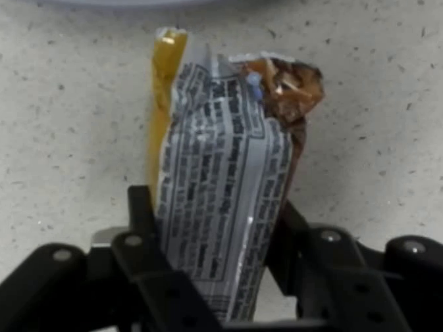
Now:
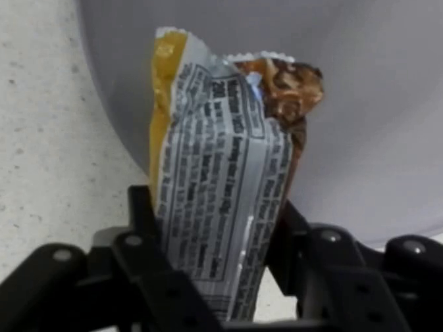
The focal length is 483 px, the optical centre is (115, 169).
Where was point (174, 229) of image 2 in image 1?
moved
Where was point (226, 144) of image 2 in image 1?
moved
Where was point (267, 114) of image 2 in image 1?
moved
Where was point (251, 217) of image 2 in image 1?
moved
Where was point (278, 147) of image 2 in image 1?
moved
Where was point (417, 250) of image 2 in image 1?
on the gripper
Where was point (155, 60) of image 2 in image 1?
moved
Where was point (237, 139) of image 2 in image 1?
moved
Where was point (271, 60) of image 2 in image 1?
moved
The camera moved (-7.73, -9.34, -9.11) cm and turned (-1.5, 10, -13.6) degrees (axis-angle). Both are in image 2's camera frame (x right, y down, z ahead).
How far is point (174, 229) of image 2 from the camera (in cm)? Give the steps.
In image 1: it moved, so can't triangulate
Estimated depth ~ 14.1 cm
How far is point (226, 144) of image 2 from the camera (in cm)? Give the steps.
In image 1: it moved, so can't triangulate
Estimated depth ~ 12.5 cm
